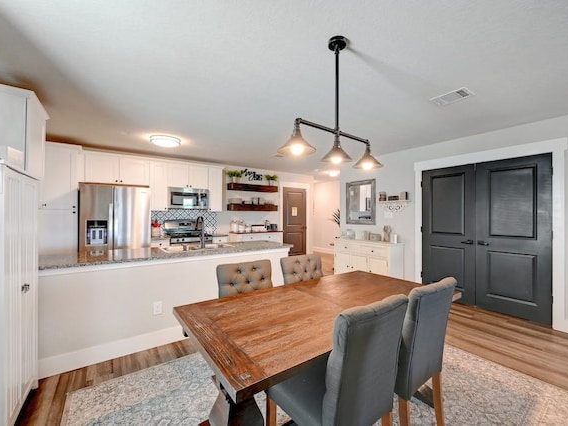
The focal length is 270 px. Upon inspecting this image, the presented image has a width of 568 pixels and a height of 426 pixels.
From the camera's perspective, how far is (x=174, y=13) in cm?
154

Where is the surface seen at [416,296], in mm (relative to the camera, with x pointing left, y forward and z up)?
(-686, 1380, -430)

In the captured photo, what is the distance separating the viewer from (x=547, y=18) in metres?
1.49

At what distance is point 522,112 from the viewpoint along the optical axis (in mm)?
2858

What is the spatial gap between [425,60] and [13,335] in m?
3.23

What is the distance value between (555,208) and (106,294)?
15.8ft

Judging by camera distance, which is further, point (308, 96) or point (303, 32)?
point (308, 96)

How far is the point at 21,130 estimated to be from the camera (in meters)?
2.10

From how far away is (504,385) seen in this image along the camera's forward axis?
2.06 meters

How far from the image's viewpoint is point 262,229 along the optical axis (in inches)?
255

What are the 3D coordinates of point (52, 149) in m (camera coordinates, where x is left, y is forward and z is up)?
(3.30, 4.02, 0.91)

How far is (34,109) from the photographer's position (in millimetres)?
2210

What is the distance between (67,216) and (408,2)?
4846 millimetres

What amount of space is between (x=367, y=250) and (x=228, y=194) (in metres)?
3.33

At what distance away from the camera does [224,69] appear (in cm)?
214

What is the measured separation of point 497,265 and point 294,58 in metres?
3.62

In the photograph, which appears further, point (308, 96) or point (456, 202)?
point (456, 202)

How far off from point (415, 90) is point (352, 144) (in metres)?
1.83

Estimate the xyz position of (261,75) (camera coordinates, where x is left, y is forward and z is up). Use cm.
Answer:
(18, 221, 111)

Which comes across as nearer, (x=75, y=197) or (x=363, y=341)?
(x=363, y=341)

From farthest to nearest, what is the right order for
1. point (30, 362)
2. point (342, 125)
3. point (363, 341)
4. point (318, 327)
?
point (342, 125) > point (30, 362) > point (318, 327) > point (363, 341)

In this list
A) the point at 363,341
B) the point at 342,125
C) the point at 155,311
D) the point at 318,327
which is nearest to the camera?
the point at 363,341

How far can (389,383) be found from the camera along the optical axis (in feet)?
4.21
